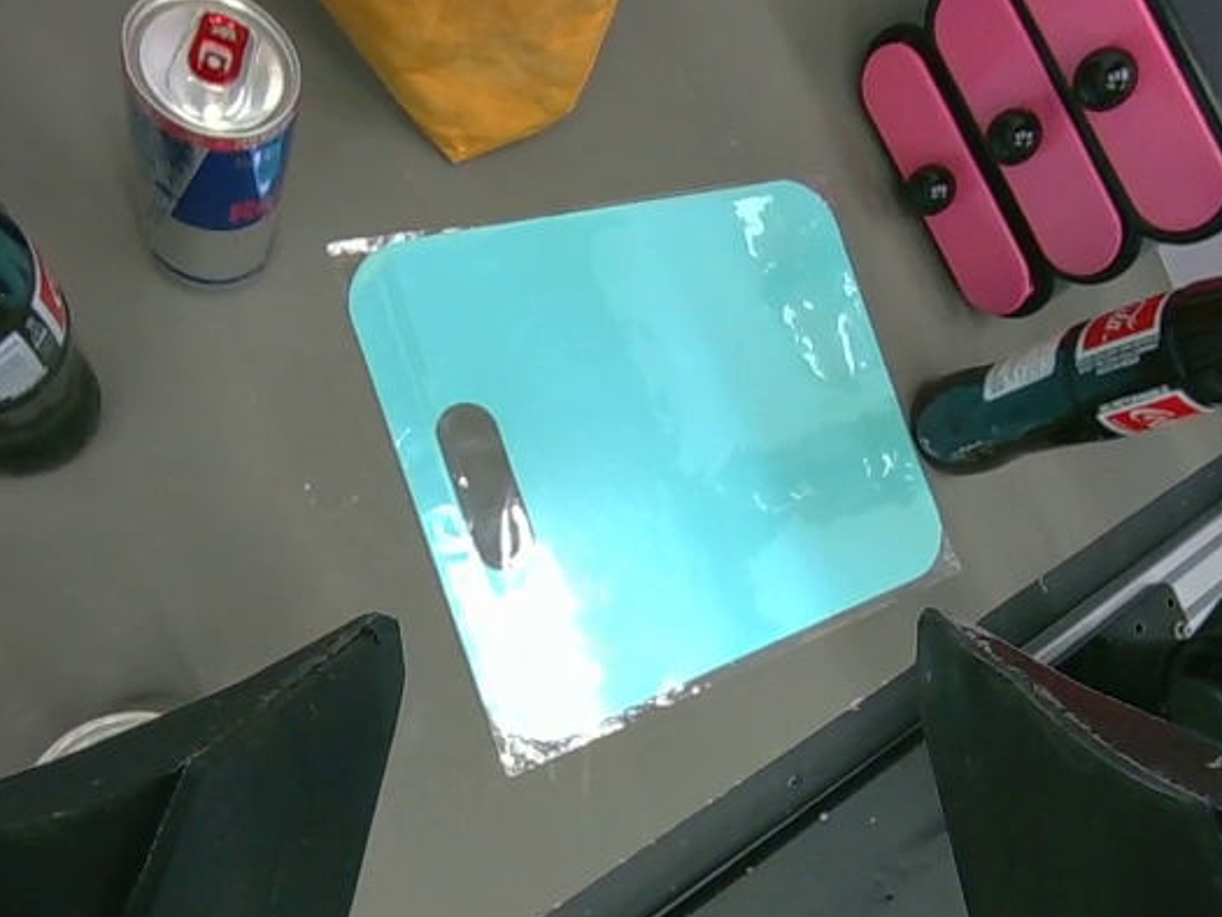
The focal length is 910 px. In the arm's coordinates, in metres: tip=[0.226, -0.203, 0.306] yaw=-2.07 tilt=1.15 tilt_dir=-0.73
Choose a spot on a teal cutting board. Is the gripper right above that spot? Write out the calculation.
Teal cutting board: pixel (662, 466)
Spot straight below the gripper: (375, 688)
Gap right in the picture ≈ 0.141 m
Gap up in the picture ≈ 0.118 m
Picture right, in the arm's axes = (cos(yaw), sin(yaw)) = (cos(-2.07), sin(-2.07)) = (-0.479, -0.878)
Picture up, in the arm's axes = (-sin(yaw), cos(yaw)) = (0.878, -0.479)
Move = gap right × picture right + gap up × picture up = 0.141 × (-0.479, -0.878) + 0.118 × (0.878, -0.479) = (0.036, -0.180) m
Target = tip + move = (0.226, -0.203) + (0.036, -0.180) = (0.262, -0.383) m
Length of the move = √(0.036² + (-0.180)²) = 0.184 m
Lined up (within 0.02 m)? 0.184 ≥ 0.02, so no
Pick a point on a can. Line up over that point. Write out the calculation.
Can: pixel (210, 61)
Spot straight below the gripper: (375, 688)
Gap right in the picture ≈ -0.085 m
Gap up in the picture ≈ 0.189 m
Picture right, in the arm's axes = (cos(yaw), sin(yaw)) = (cos(-2.07), sin(-2.07)) = (-0.479, -0.878)
Picture up, in the arm's axes = (-sin(yaw), cos(yaw)) = (0.878, -0.479)
Move = gap right × picture right + gap up × picture up = -0.085 × (-0.479, -0.878) + 0.189 × (0.878, -0.479) = (0.207, -0.016) m
Target = tip + move = (0.226, -0.203) + (0.207, -0.016) = (0.433, -0.219) m
Length of the move = √(0.207² + (-0.016)²) = 0.208 m
Lined up before moving (within 0.02 m)? 0.208 ≥ 0.02, so no
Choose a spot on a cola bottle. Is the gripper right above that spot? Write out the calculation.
Cola bottle: pixel (1153, 364)
Spot straight below the gripper: (375, 688)
Gap right in the picture ≈ 0.327 m
Gap up in the picture ≈ 0.151 m
Picture right, in the arm's axes = (cos(yaw), sin(yaw)) = (cos(-2.07), sin(-2.07)) = (-0.479, -0.878)
Picture up, in the arm's axes = (-sin(yaw), cos(yaw)) = (0.878, -0.479)
Move = gap right × picture right + gap up × picture up = 0.327 × (-0.479, -0.878) + 0.151 × (0.878, -0.479) = (-0.024, -0.359) m
Target = tip + move = (0.226, -0.203) + (-0.024, -0.359) = (0.202, -0.562) m
Length of the move = √((-0.024)² + (-0.359)²) = 0.360 m
Lined up (within 0.02 m)? 0.360 ≥ 0.02, so no
